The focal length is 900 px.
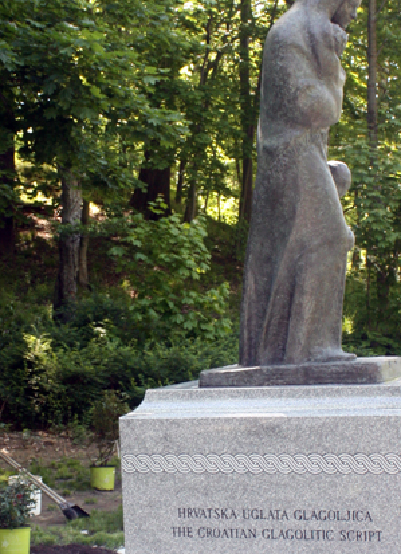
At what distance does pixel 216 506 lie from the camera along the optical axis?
12.9 ft

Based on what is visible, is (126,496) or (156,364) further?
(156,364)

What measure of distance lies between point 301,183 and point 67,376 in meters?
9.04

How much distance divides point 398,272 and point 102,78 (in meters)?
8.51

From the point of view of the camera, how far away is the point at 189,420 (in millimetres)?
3981

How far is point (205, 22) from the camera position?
70.4 feet

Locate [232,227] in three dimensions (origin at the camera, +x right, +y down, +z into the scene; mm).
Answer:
(910, -1391, 25599)

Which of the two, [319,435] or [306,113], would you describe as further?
[306,113]

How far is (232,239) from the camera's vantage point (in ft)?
81.6

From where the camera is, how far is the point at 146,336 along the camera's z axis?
14.3 metres

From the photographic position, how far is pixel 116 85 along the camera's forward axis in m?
10.4

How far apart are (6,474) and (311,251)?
7.21 metres

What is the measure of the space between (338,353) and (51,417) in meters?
9.10

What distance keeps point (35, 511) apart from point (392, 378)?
4.49 m

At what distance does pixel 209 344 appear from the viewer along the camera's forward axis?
13.9m

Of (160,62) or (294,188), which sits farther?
(160,62)

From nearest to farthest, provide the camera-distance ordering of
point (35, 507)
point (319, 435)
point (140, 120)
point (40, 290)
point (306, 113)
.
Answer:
1. point (319, 435)
2. point (306, 113)
3. point (35, 507)
4. point (140, 120)
5. point (40, 290)

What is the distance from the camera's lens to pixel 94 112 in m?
9.73

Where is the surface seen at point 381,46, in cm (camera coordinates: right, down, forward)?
(354, -449, 1788)

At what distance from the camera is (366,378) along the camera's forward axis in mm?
4115

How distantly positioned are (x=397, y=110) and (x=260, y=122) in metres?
12.7

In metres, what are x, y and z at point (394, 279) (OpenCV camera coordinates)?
(3.70, 0.05, 17.13)

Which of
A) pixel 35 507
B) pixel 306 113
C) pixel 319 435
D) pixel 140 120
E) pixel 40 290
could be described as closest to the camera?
pixel 319 435
